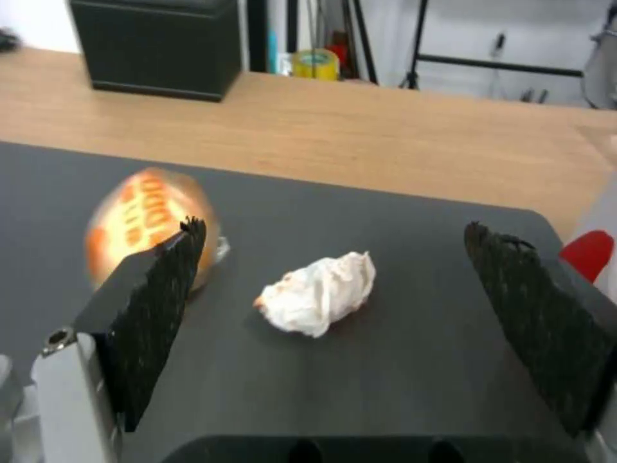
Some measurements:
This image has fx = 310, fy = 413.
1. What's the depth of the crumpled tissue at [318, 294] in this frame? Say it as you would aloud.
twenty centimetres
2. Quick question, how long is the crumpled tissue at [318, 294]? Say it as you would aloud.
eight centimetres
